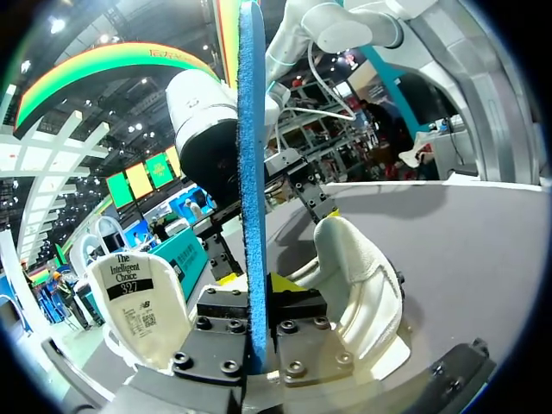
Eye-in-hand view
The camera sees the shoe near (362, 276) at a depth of 9 cm.
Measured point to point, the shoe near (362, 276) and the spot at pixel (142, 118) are 647 cm apart.
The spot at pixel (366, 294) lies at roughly 9 cm from the camera.
